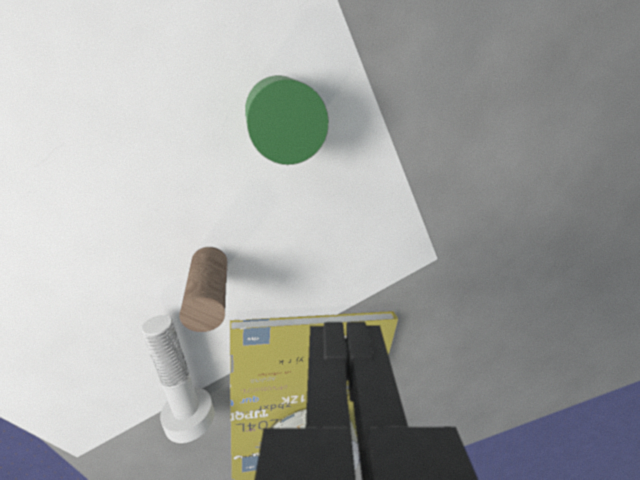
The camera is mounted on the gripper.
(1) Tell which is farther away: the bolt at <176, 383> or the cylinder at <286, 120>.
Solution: The bolt is farther.
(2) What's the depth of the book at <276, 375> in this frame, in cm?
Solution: 28.7 centimetres, roughly.
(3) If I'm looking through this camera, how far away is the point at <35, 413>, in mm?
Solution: The depth is 266 millimetres.
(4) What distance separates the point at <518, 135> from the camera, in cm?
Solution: About 24.3 centimetres.
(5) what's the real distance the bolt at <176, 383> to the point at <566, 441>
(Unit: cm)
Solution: Best guess: 245.7 centimetres.
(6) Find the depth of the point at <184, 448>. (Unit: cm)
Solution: I'd estimate 32.1 centimetres.
